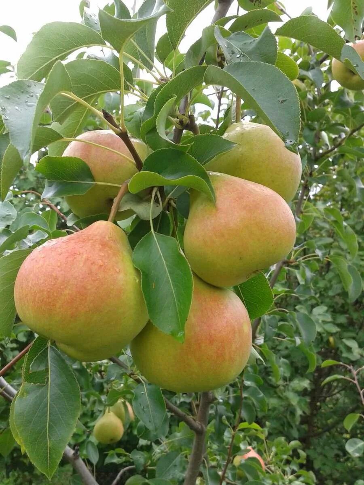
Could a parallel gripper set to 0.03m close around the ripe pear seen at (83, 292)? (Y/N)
N.
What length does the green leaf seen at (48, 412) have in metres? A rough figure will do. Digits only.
0.09
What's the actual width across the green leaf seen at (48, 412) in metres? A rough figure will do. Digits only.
0.05
